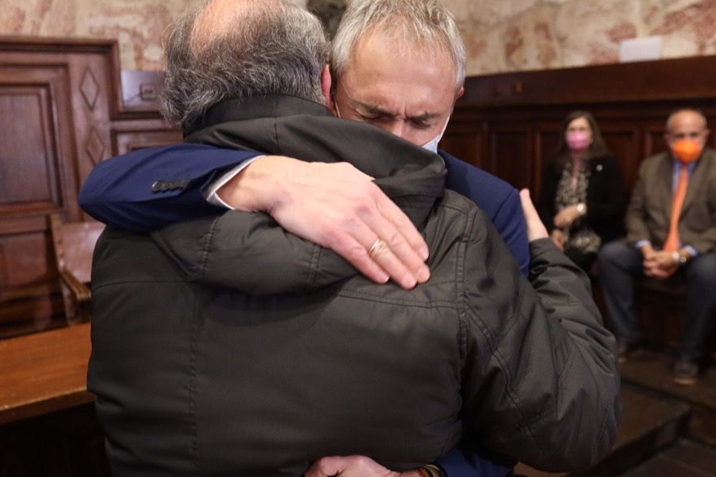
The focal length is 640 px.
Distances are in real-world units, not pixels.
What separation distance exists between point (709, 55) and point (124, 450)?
3851mm

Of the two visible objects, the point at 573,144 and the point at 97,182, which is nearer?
the point at 97,182

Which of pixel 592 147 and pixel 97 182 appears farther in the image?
pixel 592 147

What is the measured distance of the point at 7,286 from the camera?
346 centimetres

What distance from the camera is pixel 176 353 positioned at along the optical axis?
0.80 m

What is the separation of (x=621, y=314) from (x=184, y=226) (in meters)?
3.47

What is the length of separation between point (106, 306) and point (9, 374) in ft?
3.81

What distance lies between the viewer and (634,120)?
4.02 meters

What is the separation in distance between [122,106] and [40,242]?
34.4 inches

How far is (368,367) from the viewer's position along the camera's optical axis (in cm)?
73

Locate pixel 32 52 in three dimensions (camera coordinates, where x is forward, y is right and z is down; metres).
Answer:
(3.35, -1.69, -0.97)

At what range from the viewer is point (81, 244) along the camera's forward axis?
11.2 ft

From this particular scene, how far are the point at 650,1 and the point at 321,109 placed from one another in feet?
12.7

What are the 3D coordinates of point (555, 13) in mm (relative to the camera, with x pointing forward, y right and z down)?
(4551, 1435, -1634)

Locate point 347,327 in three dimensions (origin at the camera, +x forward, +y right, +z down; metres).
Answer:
(0.73, -0.01, 0.10)

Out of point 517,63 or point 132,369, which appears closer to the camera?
point 132,369

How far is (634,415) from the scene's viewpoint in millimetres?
3072

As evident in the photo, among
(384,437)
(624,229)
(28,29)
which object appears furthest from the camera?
(624,229)

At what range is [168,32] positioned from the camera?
99cm

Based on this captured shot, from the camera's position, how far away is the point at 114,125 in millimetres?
3626

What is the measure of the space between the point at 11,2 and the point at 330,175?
335 centimetres

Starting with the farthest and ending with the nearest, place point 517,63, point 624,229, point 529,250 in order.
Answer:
point 517,63
point 624,229
point 529,250

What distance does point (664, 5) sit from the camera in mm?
3904
